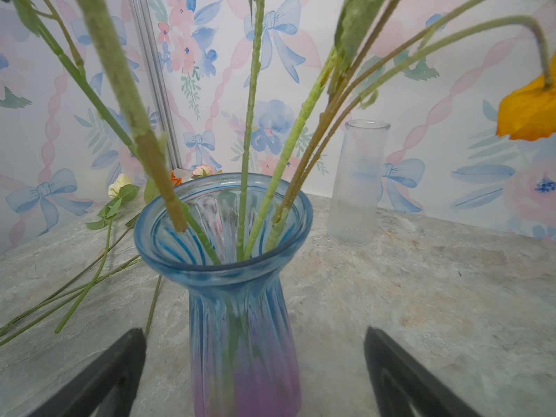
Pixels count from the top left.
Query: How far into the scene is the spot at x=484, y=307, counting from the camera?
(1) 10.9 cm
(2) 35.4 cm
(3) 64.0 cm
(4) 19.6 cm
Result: (2)
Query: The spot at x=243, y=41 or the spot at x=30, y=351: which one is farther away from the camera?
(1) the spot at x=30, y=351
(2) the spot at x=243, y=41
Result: (2)
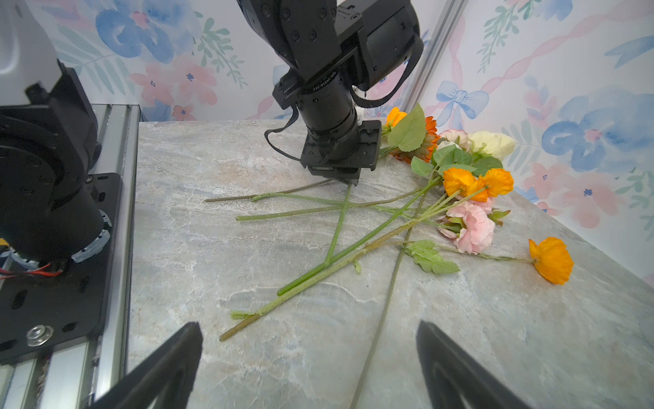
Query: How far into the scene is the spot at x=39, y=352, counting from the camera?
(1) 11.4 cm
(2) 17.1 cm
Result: (2)
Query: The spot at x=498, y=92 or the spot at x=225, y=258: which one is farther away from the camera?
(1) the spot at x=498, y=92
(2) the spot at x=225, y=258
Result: (1)
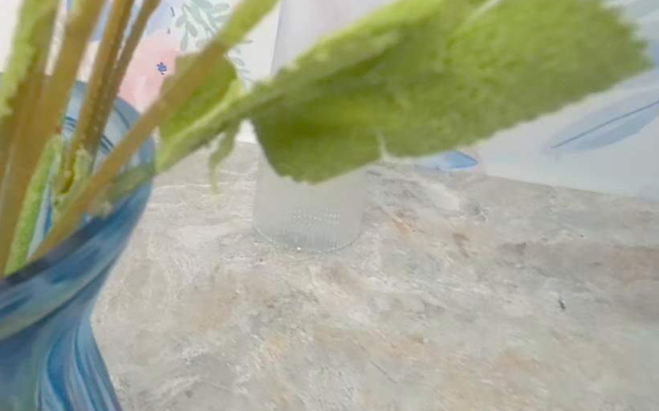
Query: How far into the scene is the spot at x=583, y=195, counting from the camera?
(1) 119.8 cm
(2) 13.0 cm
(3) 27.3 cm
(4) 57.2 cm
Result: (4)
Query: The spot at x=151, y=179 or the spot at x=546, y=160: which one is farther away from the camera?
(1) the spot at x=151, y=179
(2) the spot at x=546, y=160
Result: (2)
